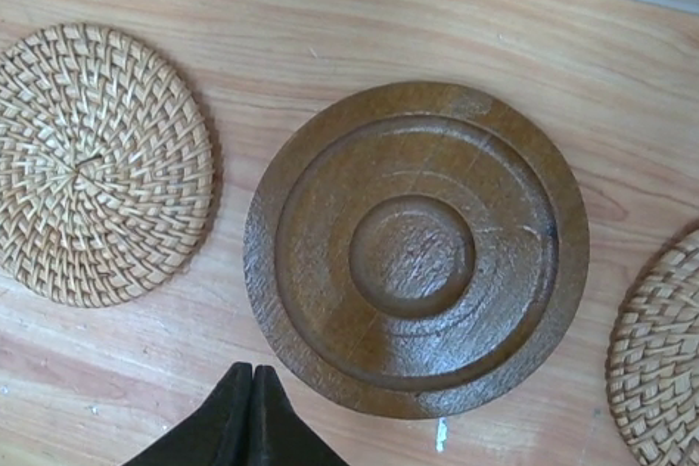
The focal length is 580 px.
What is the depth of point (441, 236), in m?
0.185
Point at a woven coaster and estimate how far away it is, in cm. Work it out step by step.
Location: (86, 154)
Opposite edges: (9, 49), (163, 280)
Apparent span = √((163 - 9)² + (280 - 49)²) = 278 px
Real span ≈ 9.8 cm
Distance from the camera = focal length × real span / apparent span = 580 × 9.8 / 278 = 20.4 cm
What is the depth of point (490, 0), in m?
0.177
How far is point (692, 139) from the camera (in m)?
0.174
